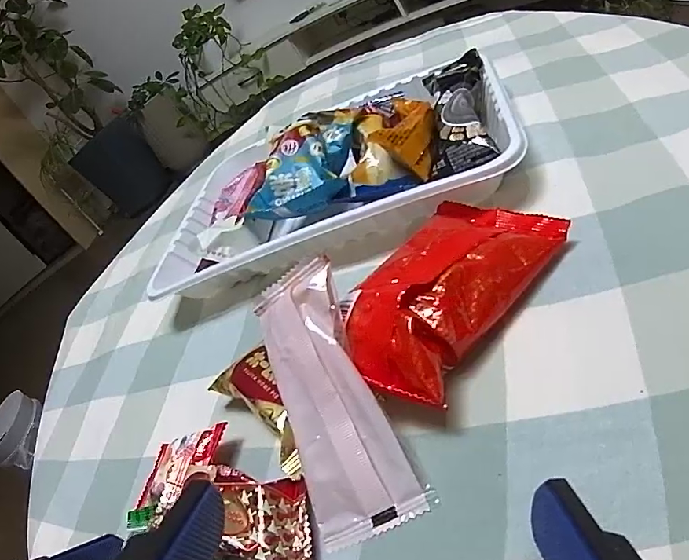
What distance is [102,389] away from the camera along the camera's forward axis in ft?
1.143

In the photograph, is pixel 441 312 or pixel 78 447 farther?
pixel 78 447

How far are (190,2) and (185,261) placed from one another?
7.610ft

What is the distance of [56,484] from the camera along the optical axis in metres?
0.294

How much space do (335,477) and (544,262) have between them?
0.415ft

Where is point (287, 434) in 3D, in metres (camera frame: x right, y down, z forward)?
(-0.024, 0.063, 0.190)

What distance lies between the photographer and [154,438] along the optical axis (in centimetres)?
26.7

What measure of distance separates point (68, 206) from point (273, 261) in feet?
10.455

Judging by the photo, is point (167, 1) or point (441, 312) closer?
point (441, 312)

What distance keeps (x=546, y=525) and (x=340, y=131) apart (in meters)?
0.276

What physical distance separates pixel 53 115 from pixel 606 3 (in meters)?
2.836

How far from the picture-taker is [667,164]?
20.8 centimetres

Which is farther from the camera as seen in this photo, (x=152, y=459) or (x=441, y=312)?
(x=152, y=459)

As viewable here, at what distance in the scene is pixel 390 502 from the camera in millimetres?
159

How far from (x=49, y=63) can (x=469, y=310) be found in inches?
114.94

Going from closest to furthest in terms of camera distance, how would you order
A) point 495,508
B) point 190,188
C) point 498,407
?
1. point 495,508
2. point 498,407
3. point 190,188

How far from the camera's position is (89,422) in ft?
1.067

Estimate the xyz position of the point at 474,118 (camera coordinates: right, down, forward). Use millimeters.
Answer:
(79, -103, 281)

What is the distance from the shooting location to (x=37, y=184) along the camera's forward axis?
270.5cm

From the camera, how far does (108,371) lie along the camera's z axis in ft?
1.193

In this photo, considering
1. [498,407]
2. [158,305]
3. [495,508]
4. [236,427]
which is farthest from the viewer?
[158,305]

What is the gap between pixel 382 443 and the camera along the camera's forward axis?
0.542ft

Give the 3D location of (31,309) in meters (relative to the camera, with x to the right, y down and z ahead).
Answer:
(-2.222, 0.114, 2.903)
